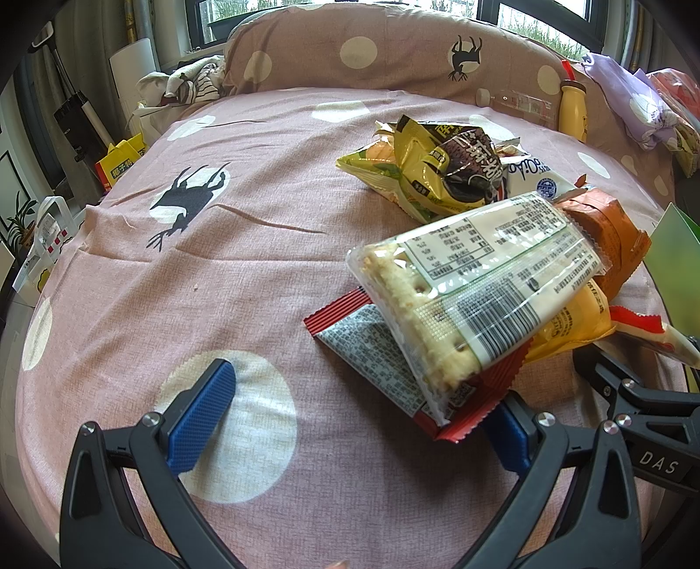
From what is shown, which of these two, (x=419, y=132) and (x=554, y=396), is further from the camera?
(x=419, y=132)

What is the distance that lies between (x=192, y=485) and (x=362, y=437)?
0.249ft

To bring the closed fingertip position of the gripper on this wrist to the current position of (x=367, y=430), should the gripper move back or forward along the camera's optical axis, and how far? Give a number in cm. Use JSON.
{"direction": "back", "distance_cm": 3.7}

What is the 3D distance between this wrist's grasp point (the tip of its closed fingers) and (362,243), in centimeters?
6.3

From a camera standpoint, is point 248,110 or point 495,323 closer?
point 495,323

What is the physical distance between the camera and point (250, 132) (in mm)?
241

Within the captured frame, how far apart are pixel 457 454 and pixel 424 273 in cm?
7.3

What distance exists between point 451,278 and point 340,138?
0.195 metres

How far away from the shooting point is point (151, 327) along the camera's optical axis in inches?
4.46

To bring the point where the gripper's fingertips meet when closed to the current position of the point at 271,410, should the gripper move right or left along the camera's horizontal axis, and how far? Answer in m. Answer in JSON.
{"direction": "left", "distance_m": 0.032}

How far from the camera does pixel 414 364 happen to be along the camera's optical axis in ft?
0.240

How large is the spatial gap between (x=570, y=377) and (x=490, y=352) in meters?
0.085

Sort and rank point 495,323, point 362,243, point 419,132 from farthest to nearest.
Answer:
point 362,243
point 419,132
point 495,323

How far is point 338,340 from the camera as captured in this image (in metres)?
0.107

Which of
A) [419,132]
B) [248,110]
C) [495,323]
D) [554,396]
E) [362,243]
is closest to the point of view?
[495,323]

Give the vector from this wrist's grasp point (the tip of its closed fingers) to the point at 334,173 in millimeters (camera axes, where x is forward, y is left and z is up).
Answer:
(63, 12, 122)

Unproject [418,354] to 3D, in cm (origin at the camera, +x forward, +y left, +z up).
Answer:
(7.2, -1.9, -1.9)

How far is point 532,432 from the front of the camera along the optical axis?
6.0 centimetres

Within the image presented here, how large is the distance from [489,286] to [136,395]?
159mm

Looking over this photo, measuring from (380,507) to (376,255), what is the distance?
0.303ft

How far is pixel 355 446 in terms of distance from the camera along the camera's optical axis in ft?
0.294

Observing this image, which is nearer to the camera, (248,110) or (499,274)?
(499,274)

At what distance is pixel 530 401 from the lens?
95mm

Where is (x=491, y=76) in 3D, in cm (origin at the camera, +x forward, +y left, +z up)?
(34.9, -27.7, 41.0)

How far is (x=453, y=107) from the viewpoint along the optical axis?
1.039 ft

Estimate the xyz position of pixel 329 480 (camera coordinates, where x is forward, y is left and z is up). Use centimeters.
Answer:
(8.1, 0.8, -7.2)

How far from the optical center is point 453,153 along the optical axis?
11.5 cm
